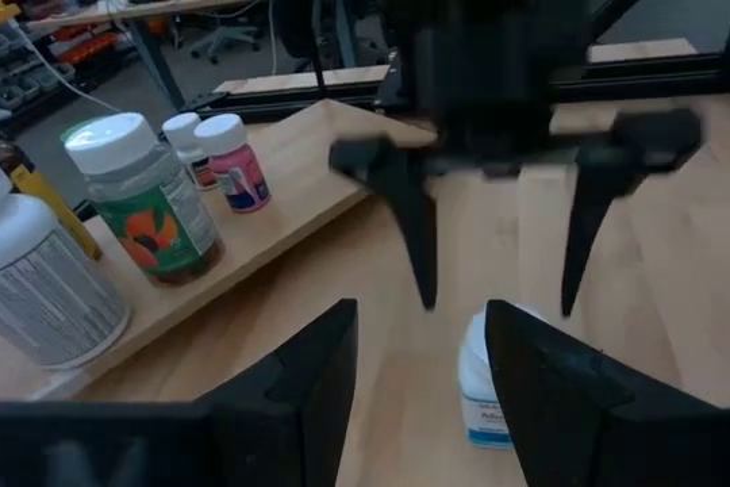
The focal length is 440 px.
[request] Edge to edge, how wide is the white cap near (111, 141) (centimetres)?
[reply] That'd be about 4.6 centimetres.
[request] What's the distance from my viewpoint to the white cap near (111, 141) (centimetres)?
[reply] That's 25.5 centimetres.
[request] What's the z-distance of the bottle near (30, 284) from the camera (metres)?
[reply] Roughly 0.242 metres.
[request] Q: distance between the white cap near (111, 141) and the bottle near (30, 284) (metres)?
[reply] Looks like 0.092 metres.
